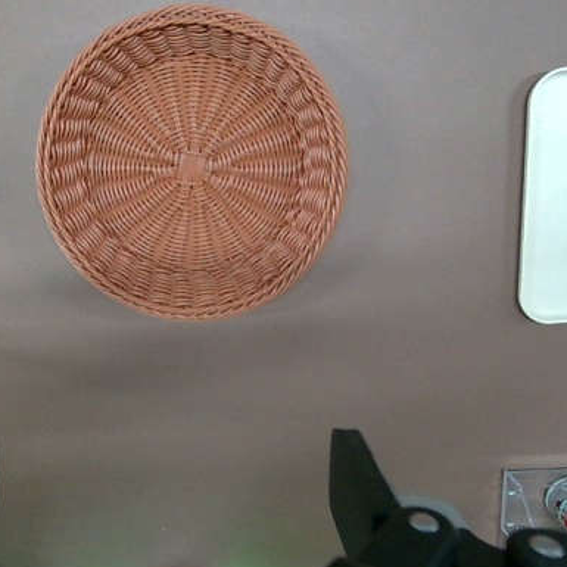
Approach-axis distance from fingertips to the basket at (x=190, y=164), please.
Around 43.3 centimetres

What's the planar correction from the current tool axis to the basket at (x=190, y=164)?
Left by 0.5 centimetres, up by 7.4 centimetres

